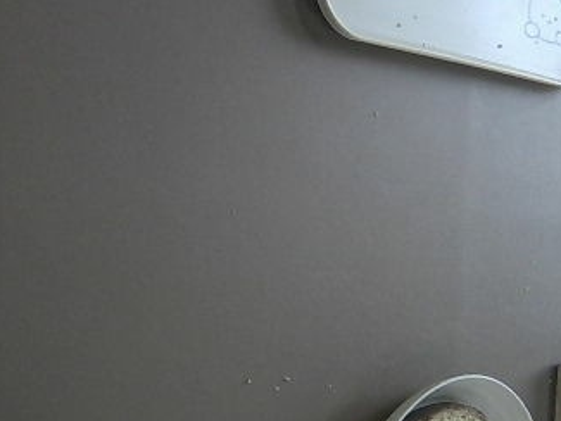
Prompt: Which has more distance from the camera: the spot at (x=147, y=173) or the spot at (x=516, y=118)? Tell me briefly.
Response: The spot at (x=516, y=118), by depth.

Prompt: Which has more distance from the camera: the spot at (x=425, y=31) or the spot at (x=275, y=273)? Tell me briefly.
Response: The spot at (x=425, y=31), by depth.

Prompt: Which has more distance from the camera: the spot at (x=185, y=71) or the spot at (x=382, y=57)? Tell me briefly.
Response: The spot at (x=382, y=57), by depth.

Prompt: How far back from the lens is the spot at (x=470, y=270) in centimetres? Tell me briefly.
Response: Maybe 57.7 centimeters.

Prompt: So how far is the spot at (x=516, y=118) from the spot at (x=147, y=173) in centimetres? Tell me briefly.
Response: 32.1 centimeters

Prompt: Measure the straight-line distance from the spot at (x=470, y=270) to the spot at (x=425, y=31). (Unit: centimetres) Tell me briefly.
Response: About 17.2 centimeters.

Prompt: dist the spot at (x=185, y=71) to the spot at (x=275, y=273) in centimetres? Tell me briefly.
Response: I'd say 12.6 centimeters.

